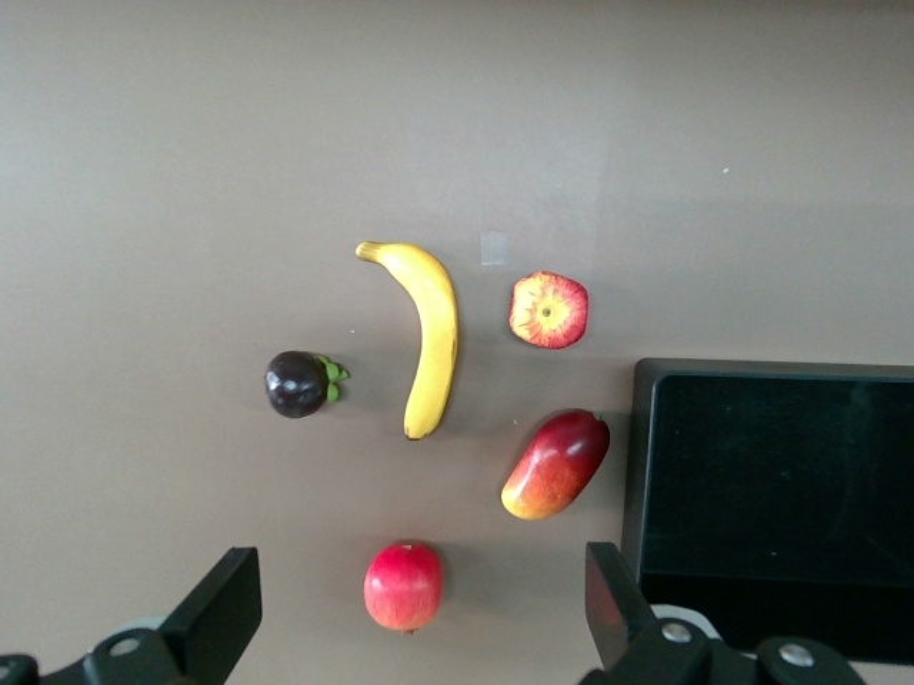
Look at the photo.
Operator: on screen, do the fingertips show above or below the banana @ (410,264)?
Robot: below
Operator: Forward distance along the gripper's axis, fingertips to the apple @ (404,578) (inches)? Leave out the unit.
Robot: 13.2
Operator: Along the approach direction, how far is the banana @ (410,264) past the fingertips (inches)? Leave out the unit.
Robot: 13.4
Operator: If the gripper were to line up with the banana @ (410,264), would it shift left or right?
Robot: left
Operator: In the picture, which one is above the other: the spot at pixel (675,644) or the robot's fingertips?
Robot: the robot's fingertips
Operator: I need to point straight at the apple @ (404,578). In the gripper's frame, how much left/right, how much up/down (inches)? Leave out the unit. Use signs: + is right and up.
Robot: [-1.7, -7.2]
